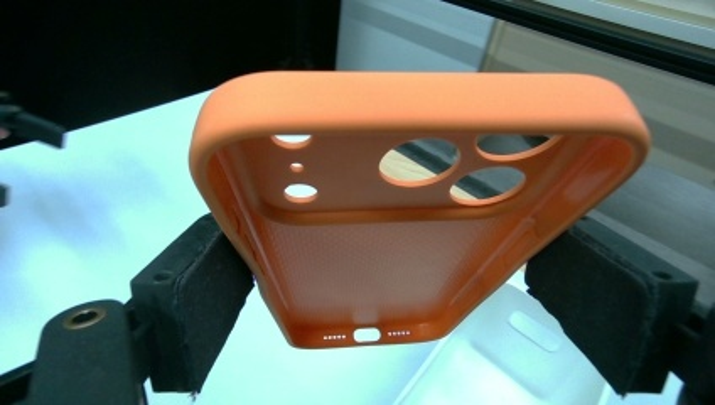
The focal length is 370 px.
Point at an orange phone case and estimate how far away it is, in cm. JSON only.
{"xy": [378, 252], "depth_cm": 9.1}
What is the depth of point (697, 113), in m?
1.042
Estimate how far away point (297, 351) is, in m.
0.325
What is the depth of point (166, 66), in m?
1.140
